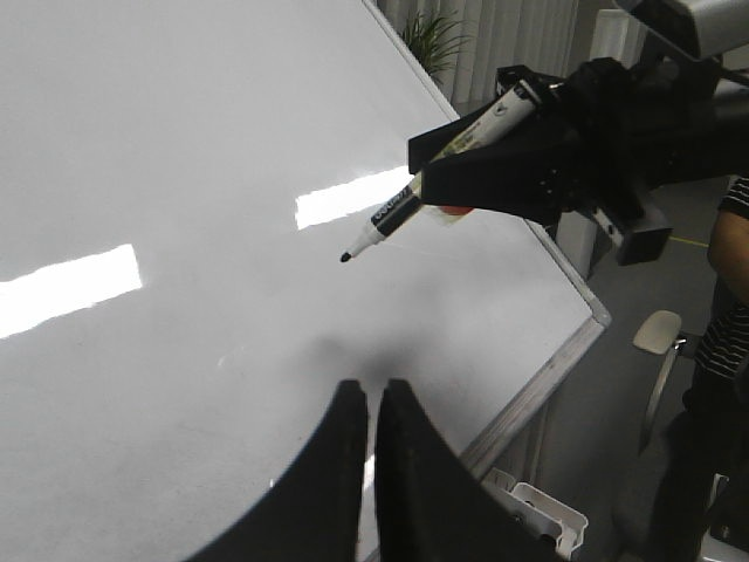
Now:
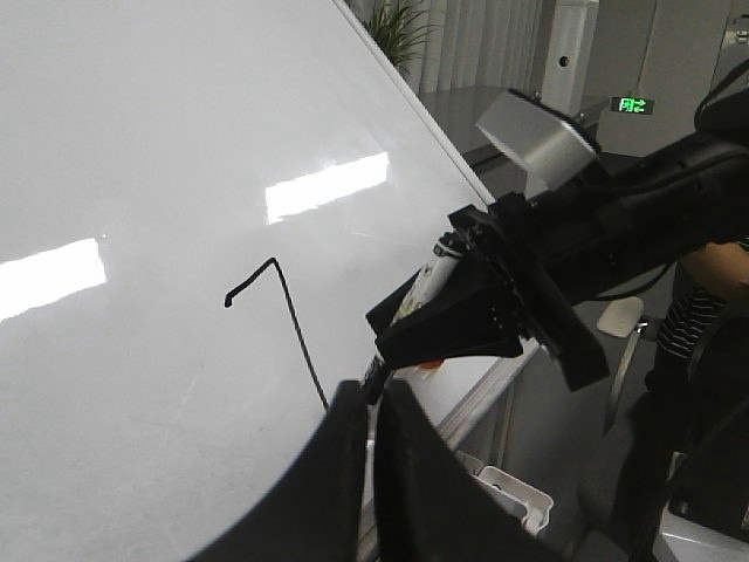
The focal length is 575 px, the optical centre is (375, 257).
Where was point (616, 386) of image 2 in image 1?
[652, 405]
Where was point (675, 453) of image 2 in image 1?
[717, 476]
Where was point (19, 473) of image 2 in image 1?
[69, 476]
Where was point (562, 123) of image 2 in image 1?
moved
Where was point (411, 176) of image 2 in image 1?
hidden
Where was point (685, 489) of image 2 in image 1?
[728, 513]
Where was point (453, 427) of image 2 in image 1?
[489, 443]
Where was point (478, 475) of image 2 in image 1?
[510, 491]
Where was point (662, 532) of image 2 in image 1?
[703, 556]
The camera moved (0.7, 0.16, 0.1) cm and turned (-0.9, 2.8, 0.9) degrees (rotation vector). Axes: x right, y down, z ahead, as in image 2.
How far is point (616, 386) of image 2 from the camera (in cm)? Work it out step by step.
Same point in image 1: (652, 405)
Lens distortion: small
Corrected for the turn = (652, 405) rotated by (0.9, -2.8, -0.9) degrees = (619, 388)
Parallax in x = 619 - 616 = 3 px, too small to triangulate
Depth ~ 117.4 cm
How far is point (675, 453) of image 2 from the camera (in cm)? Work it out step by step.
Same point in image 1: (717, 476)
Lens distortion: small
Corrected for the turn = (717, 476) rotated by (0.9, -2.8, -0.9) degrees = (681, 455)
Parallax in x = 681 - 675 = 6 px, too small to triangulate
Depth ~ 55.8 cm
